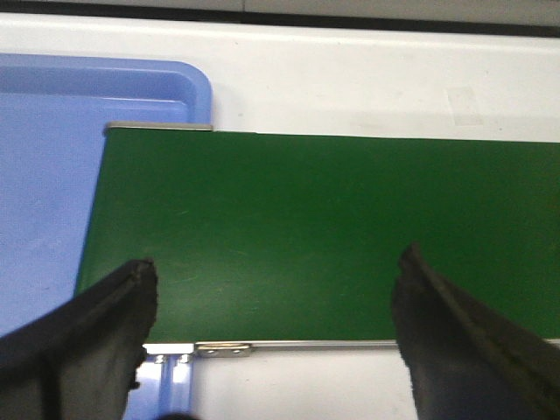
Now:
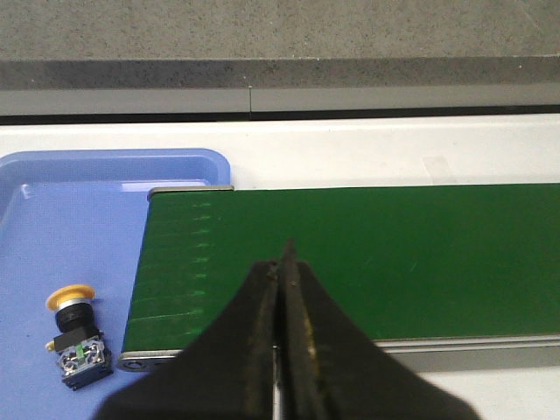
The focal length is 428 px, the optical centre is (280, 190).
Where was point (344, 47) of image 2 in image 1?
out of view
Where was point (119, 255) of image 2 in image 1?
[76, 194]
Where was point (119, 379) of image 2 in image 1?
hidden
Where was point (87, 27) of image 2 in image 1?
out of view
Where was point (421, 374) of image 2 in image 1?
hidden
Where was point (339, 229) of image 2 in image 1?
[340, 191]
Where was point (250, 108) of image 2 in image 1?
[243, 7]
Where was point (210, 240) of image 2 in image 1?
[181, 196]
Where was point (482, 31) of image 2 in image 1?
out of view
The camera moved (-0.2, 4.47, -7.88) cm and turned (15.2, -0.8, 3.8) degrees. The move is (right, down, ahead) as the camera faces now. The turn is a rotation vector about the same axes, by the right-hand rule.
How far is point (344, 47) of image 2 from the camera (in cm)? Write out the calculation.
Same point in image 1: out of view, so can't triangulate
Depth ≈ 52.3 cm
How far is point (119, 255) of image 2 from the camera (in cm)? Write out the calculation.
Same point in image 1: (76, 194)
Lens distortion: small
Corrected for the turn = (76, 194) rotated by (-15.2, 0.8, -3.8) degrees = (79, 324)
Disparity in y = 324 - 255 = 69 px
Pixels from centre = 324 - 190 = 134 px
Depth = (focal length × move down - pixels from centre × move ahead) / disparity = (428 × 4.47 - 134 × (-7.88)) / 69 = (1913.16 - (-1055.92)) / 69 = 2969.08 / 69 = 43.0 cm
